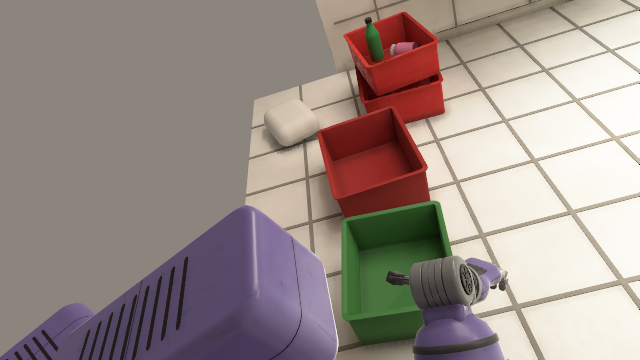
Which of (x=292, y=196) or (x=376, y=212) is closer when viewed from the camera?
(x=376, y=212)

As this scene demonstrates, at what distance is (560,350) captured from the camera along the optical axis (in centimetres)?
128.2

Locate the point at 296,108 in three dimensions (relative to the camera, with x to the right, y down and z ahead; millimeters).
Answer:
(-121, -368, 2487)

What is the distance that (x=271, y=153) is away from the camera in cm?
245.8

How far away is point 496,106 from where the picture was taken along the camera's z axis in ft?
7.16

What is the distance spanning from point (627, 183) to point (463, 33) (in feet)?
4.82

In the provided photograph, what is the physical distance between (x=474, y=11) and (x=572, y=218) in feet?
5.19

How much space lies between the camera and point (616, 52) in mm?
2228

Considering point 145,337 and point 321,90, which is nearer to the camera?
point 145,337

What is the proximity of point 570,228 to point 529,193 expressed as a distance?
0.21 meters

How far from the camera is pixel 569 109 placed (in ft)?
6.63

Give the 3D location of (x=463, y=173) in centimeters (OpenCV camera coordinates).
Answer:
(56.9, -2.6, 191.7)

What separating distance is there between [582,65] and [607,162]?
27.69 inches

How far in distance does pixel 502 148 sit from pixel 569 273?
656 millimetres

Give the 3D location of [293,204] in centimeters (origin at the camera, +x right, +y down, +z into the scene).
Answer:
(-11.5, 10.6, 209.0)

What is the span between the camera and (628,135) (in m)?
1.80

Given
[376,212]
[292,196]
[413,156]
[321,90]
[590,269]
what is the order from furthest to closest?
[321,90], [292,196], [413,156], [376,212], [590,269]

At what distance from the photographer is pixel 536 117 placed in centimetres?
204.5

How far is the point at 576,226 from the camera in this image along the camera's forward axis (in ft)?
5.14

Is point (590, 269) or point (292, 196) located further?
point (292, 196)

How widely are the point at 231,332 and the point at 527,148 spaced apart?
6.022 feet

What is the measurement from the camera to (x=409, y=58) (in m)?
2.13

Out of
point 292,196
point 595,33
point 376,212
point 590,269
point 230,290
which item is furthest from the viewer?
point 595,33
